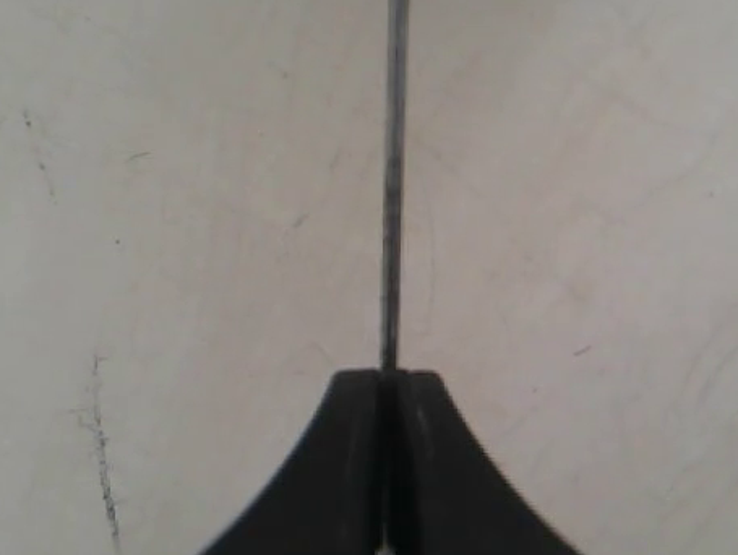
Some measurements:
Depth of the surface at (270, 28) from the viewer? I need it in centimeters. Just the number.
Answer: 19.4
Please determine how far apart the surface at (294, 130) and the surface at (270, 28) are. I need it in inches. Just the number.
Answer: 1.0
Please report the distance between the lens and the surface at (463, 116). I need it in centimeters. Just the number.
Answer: 19.6
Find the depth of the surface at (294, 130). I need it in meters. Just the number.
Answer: 0.203
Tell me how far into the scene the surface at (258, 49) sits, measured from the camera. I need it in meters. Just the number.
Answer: 0.196
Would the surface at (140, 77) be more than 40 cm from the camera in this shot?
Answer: Nope
